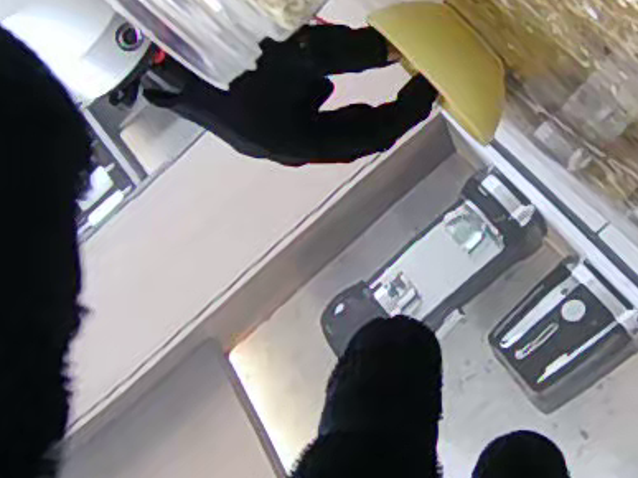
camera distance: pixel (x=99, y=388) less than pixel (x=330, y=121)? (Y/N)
N.

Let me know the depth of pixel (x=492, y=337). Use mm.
The depth is 760 millimetres.

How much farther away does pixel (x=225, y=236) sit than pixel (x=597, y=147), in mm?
By about 555 millimetres.

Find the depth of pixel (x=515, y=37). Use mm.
Its depth is about 380 millimetres.

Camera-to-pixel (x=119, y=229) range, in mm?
It's roughly 1030 millimetres from the lens.

